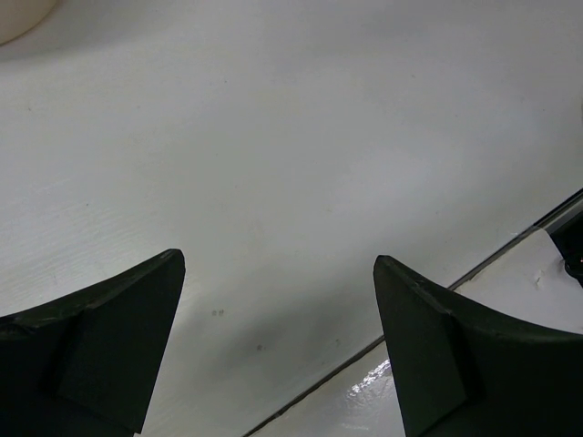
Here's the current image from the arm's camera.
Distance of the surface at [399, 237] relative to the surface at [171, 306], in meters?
0.229 meters
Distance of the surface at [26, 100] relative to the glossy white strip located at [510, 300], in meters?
0.440 meters
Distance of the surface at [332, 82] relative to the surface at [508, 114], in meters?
0.209 meters
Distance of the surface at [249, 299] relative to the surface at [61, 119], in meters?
0.200 meters
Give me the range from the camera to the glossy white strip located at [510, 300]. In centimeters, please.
32.5 centimeters
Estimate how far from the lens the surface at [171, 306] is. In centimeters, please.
14.0 centimeters
